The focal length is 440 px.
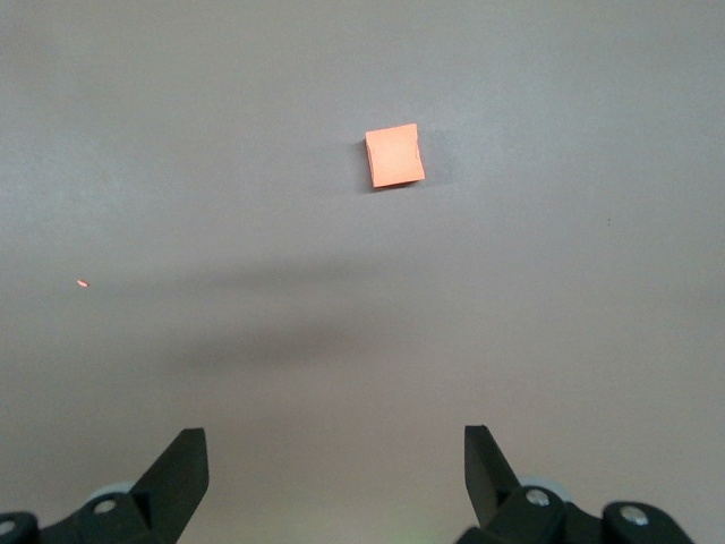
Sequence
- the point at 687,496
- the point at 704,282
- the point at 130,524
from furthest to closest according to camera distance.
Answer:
the point at 687,496 > the point at 704,282 > the point at 130,524

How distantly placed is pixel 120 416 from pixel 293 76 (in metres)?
0.53

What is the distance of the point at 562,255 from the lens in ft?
1.88

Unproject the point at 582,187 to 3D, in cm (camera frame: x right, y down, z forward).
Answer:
(27.8, -11.0, 55.8)

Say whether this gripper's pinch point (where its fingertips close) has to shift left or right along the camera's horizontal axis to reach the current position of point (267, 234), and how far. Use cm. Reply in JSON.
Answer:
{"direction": "left", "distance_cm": 11.7}

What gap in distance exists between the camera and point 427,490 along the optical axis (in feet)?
2.09

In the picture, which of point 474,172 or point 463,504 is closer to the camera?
point 474,172

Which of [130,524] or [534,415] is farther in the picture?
[534,415]

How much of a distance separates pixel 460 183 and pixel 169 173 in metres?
0.38

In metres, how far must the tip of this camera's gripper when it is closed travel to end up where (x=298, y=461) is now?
0.52

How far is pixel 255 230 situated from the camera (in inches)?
22.66

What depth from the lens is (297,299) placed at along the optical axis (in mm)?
591

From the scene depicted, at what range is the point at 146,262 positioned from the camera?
585 mm

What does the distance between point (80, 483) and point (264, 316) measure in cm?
38.5

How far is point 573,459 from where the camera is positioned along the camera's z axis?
24.55 inches

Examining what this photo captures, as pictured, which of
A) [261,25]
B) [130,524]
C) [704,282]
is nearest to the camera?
[130,524]

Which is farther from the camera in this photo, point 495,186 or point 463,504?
point 463,504

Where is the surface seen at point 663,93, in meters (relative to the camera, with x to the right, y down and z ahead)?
(0.368, -0.223, 0.536)

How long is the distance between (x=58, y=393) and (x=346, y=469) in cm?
42.6

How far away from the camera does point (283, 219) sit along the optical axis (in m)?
0.57

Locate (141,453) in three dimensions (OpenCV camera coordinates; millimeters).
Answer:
(-328, 263, 635)

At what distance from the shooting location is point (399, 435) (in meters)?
0.62

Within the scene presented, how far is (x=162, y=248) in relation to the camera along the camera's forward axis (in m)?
0.58

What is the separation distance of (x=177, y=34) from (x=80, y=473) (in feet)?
2.06

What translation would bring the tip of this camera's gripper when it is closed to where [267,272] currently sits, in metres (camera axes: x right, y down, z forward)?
(-0.119, -0.061, 0.421)

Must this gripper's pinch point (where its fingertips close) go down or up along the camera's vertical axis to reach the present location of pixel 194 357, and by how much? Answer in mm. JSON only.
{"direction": "down", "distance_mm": 57}

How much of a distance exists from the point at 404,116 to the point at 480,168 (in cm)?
11.6
